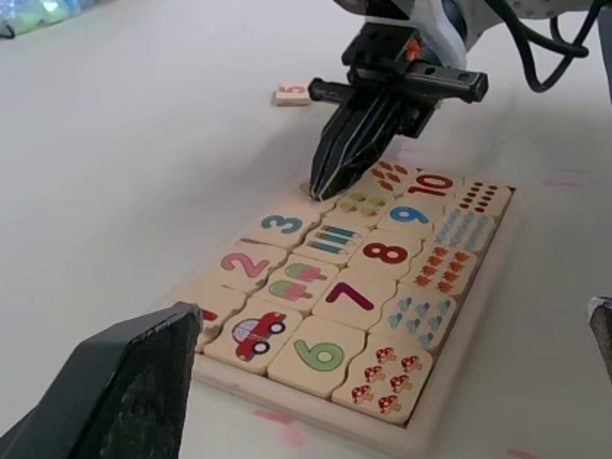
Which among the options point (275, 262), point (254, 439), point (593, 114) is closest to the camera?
point (254, 439)

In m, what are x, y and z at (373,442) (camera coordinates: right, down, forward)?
(0.023, 0.072, 0.189)

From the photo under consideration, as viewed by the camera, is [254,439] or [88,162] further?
[88,162]

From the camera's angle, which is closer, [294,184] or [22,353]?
[22,353]

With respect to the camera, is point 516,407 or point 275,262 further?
point 275,262

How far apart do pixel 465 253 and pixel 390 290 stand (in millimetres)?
47

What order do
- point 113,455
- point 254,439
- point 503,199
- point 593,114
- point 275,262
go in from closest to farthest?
point 113,455 < point 254,439 < point 275,262 < point 503,199 < point 593,114

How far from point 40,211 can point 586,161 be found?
326 millimetres

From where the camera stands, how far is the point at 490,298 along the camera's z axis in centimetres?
24.9

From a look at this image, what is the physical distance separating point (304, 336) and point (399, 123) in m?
0.162

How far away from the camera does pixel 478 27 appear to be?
14.37 inches

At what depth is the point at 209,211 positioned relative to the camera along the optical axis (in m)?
0.319

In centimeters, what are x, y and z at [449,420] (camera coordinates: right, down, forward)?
(5.0, 6.7, 19.6)

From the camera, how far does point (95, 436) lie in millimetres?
62

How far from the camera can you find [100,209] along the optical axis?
1.060 feet

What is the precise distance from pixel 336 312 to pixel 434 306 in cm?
4.2

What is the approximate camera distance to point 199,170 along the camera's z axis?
359 millimetres

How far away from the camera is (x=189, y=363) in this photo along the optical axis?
0.096m

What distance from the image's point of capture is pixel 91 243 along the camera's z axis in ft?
0.968

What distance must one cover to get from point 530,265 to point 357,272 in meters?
0.085

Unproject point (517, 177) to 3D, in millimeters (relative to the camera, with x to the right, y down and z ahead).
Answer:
(128, -31, 342)

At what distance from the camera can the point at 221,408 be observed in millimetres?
204

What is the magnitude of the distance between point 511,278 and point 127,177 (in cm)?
22.9
